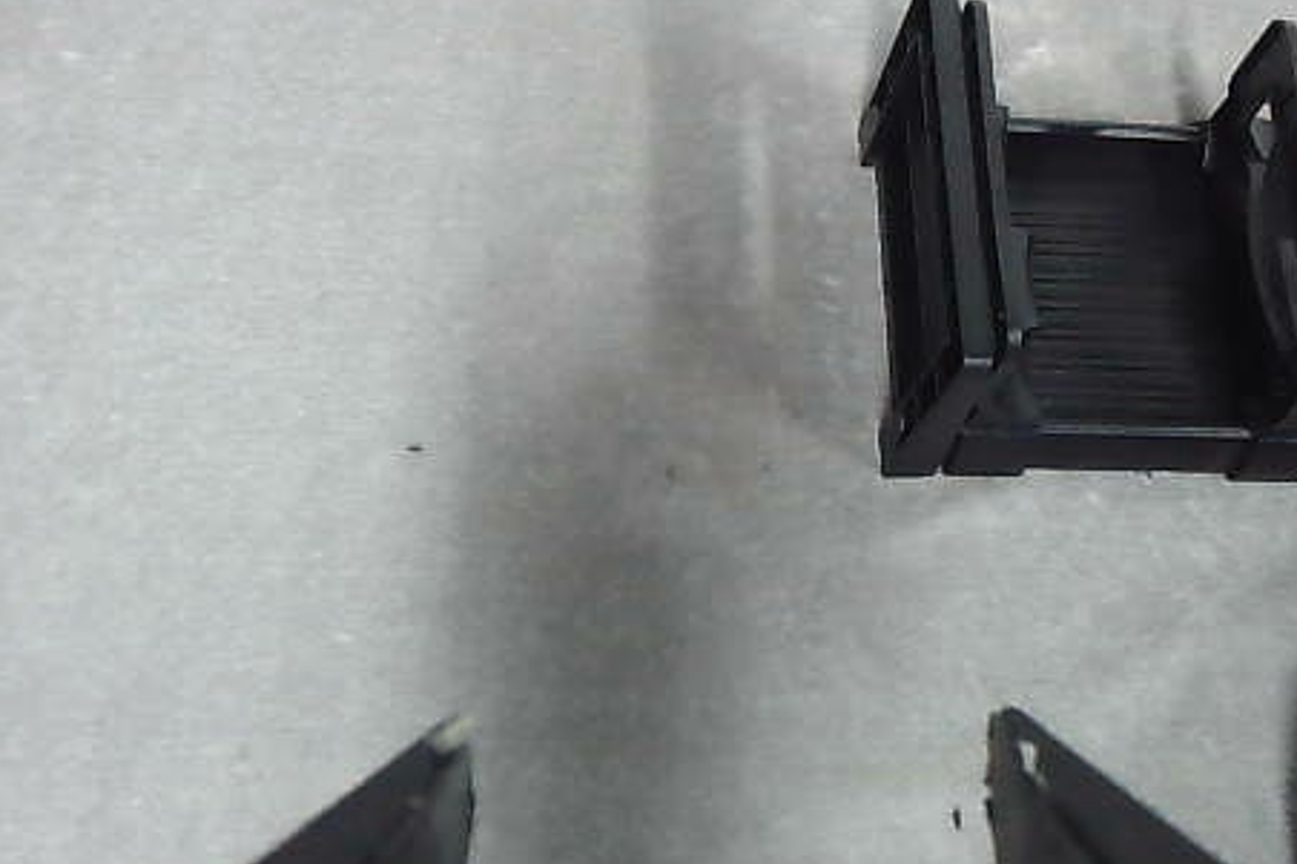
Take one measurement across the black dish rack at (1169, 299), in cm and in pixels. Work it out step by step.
Real size: about 12.7 cm
Edge pixels: (1241, 479), (1246, 54)
Size in pixels = sqrt((1246 - 1241)^2 + (479 - 54)^2) = 425 px
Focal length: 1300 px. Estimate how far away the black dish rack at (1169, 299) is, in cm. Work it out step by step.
Distance = focal length * real size / size in pixels = 1300 * 12.7 / 425 = 38.8 cm
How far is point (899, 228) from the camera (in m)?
0.403
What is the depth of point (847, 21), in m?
0.449
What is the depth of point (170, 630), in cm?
34.7
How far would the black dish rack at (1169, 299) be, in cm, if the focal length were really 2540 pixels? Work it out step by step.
Distance = focal length * real size / size in pixels = 2540 * 12.7 / 425 = 75.9 cm
